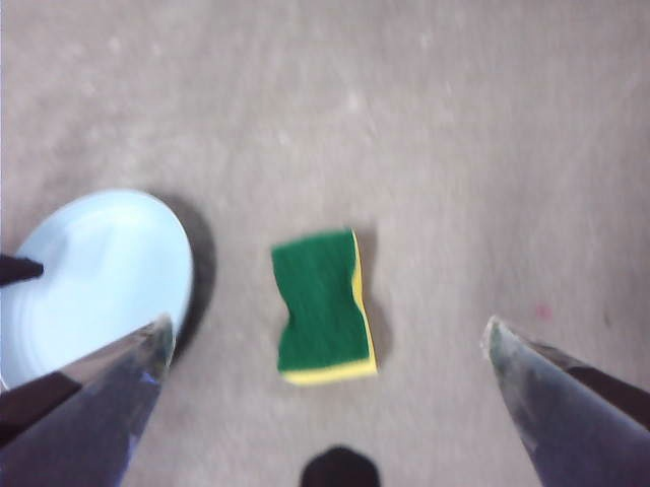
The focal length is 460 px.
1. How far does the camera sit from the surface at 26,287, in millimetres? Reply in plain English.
Approximately 450 millimeters.
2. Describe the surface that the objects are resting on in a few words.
A plain greyish-brown surface
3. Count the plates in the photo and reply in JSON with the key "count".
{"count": 1}
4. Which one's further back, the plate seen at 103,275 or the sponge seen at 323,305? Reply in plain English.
Farther: the plate
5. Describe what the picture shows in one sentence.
A green and yellow sponge lies on a greyish-brown surface beside a pale blue plate, with gripper fingers visible at the lower edges.
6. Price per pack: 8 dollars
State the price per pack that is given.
The price per pack is 8 dollars.
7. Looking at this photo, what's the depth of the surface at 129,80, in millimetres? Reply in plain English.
It's roughly 560 millimeters from the lens.
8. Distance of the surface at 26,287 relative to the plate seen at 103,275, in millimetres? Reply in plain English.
My estimate is 80 millimeters.
